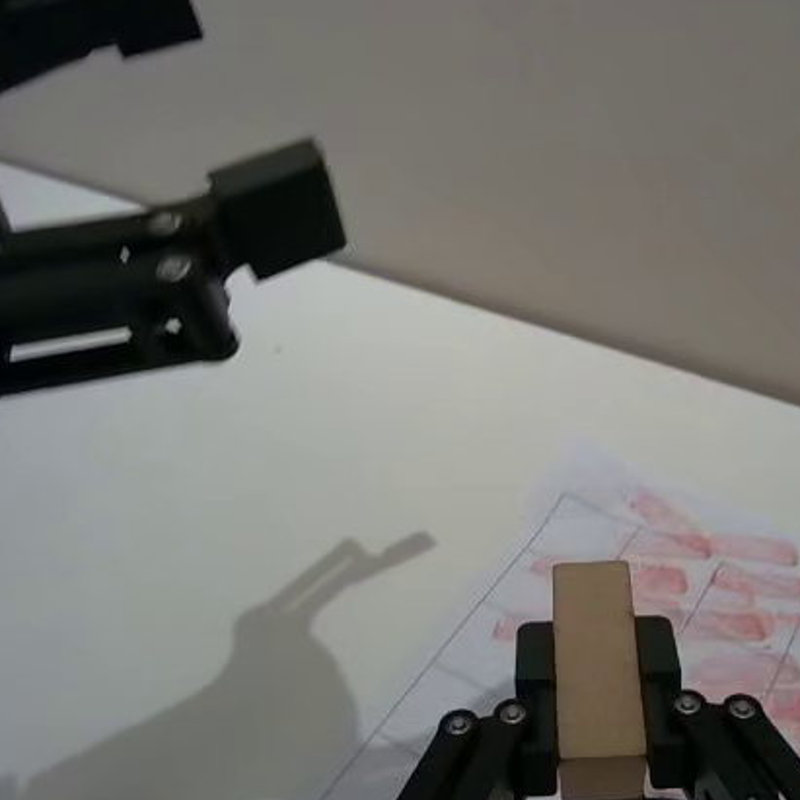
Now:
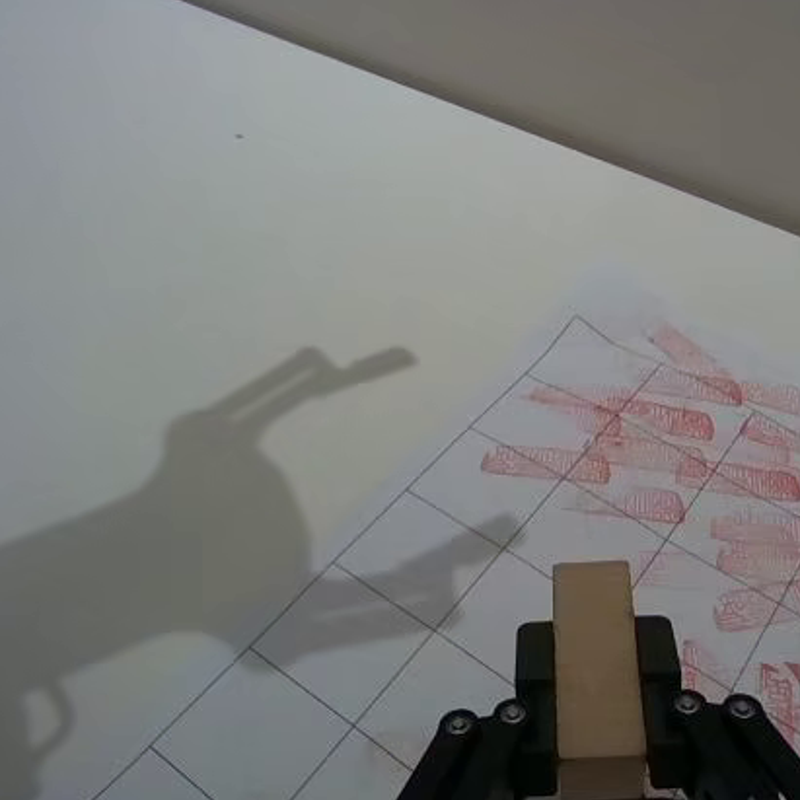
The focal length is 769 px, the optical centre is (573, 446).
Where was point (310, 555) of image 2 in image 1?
[357, 725]
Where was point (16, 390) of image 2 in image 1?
[112, 598]
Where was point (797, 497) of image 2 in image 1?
[760, 636]
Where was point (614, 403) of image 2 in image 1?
hidden
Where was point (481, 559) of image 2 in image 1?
hidden
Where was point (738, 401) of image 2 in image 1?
[707, 555]
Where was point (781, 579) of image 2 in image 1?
hidden
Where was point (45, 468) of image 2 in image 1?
[139, 665]
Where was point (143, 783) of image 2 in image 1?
out of view
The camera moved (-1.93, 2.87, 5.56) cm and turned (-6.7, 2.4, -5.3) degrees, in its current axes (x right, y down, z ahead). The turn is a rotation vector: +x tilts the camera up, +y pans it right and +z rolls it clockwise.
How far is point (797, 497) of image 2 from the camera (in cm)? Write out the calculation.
In image 1: (760, 636)
Lens distortion: small
With the camera's turn undone = (760, 636) rotated by (6.7, -2.4, 5.3) degrees = (709, 556)
Disparity in x = 709 − 797 = -88 px
Pixels from centre = 709 − 573 = 136 px
Depth = (focal length × move right − pixels from centre × move ahead) ÷ disparity = (769 × (-1.93) − 136 × 5.56) ÷ (-88) = (-1484.17 − 756.16) ÷ (-88) = -2240.33 ÷ (-88) = 25.5 cm
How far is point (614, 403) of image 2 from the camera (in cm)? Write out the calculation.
In image 1: hidden, so can't triangulate
Depth ≈ 27.7 cm
